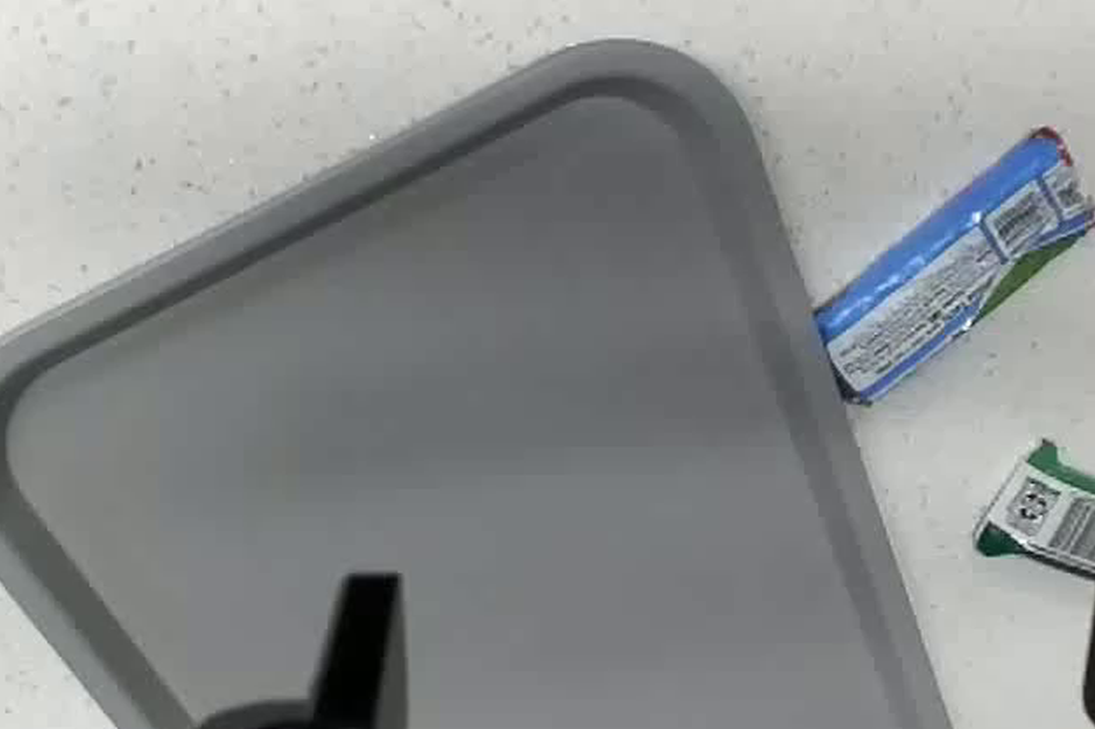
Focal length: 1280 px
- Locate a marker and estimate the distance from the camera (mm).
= No marker in view
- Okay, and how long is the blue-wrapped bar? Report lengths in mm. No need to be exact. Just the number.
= 116
